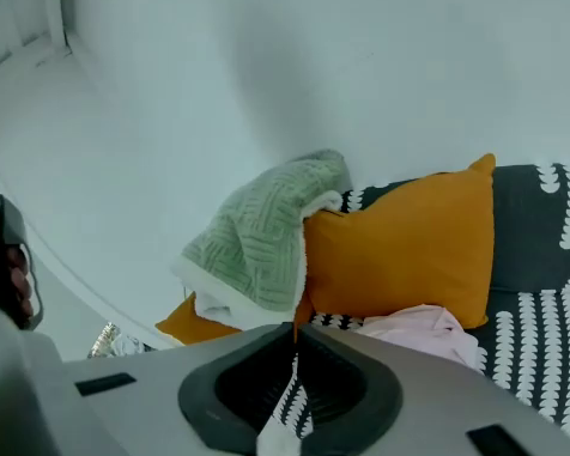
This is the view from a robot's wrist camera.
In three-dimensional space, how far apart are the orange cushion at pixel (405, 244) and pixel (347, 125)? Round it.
~0.31 m
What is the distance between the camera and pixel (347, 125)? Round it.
~0.40 m
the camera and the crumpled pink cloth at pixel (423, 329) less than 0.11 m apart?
no
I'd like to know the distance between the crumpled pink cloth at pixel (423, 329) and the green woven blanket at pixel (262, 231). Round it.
~0.35 m
